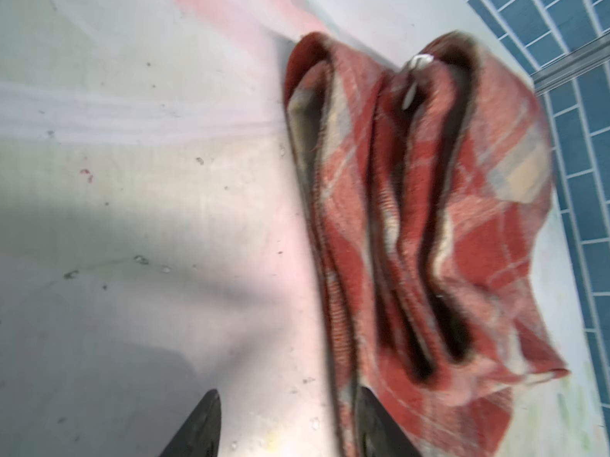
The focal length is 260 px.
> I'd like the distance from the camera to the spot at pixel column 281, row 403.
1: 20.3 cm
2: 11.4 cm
2: 11.4 cm
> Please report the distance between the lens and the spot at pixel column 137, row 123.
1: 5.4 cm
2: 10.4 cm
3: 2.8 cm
2: 10.4 cm
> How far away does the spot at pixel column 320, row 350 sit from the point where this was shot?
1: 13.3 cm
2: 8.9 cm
1: 13.3 cm
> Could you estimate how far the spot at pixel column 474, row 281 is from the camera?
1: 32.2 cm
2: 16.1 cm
2: 16.1 cm
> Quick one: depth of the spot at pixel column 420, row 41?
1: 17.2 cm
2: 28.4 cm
2: 28.4 cm
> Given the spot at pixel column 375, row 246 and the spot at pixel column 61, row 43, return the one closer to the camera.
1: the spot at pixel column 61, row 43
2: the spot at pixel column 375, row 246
1: the spot at pixel column 61, row 43
